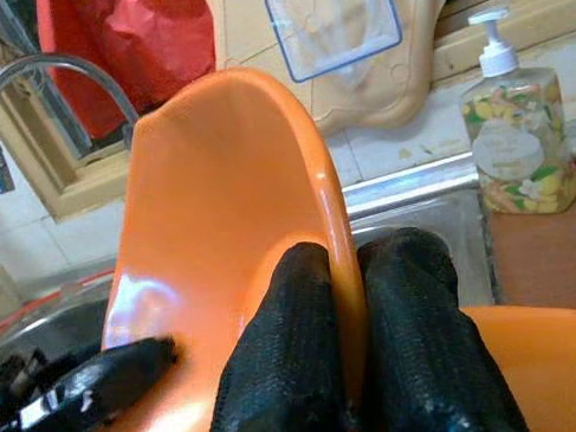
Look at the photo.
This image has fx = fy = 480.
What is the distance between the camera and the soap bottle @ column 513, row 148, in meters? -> Its depth is about 0.405 m.
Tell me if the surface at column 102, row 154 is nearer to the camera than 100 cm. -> yes
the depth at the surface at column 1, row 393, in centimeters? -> Looks like 23.1 cm.
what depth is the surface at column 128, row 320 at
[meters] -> Maybe 0.247 m.
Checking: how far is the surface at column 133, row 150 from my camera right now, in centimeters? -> I'd say 21.1 cm.
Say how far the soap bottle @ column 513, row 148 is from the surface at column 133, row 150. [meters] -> About 0.329 m, straight-line.
